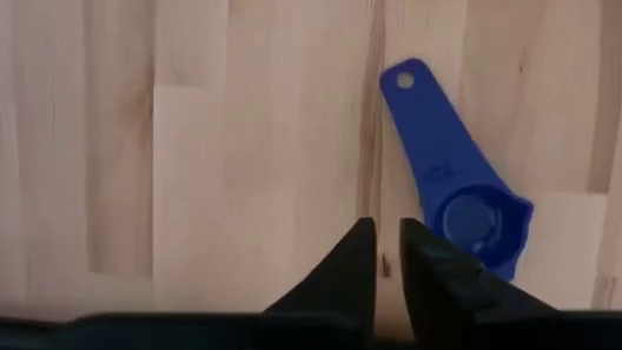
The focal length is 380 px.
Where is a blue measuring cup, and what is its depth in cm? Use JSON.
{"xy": [464, 187], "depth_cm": 20.8}
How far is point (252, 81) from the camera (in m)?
0.230
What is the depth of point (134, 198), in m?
0.244
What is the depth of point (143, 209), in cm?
24.5
